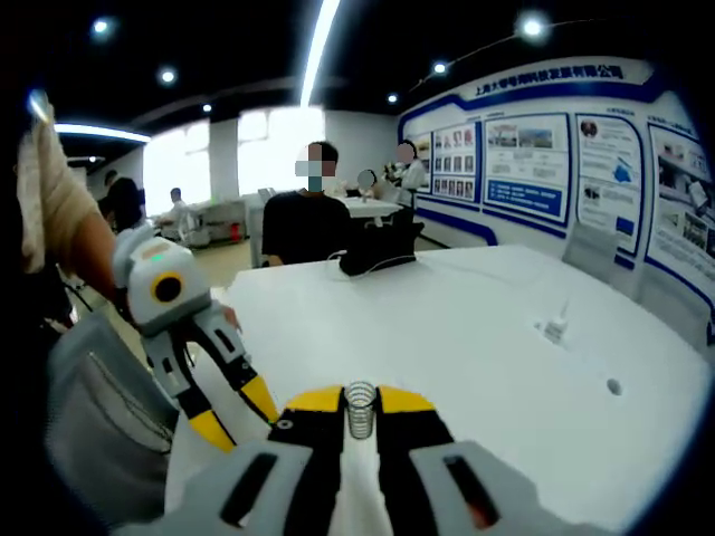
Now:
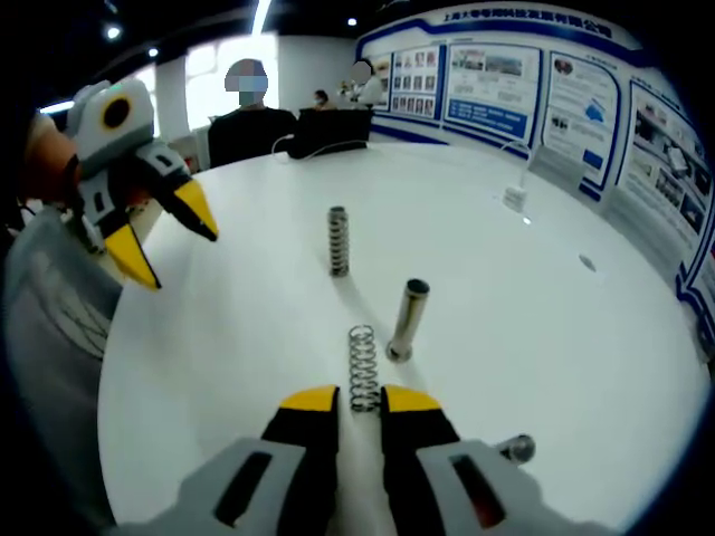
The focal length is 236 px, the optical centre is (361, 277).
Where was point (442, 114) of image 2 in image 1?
[482, 196]
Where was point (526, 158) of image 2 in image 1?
[564, 237]
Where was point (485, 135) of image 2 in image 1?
[523, 217]
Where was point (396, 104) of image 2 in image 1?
[437, 186]
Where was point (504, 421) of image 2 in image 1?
out of view
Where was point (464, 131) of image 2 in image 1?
[503, 213]
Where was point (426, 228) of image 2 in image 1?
[471, 387]
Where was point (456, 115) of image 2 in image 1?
[495, 197]
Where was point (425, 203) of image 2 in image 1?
[472, 351]
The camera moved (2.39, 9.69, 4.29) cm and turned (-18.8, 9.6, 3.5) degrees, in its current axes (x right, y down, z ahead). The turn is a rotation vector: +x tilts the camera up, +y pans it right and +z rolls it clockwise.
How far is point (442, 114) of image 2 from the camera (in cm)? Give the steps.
In image 1: (482, 196)
Lens distortion: too large to triangulate
Depth by eye ≈ 218.6 cm
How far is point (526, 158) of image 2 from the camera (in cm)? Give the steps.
In image 1: (564, 237)
Lens distortion: too large to triangulate
Depth by eye ≈ 152.7 cm
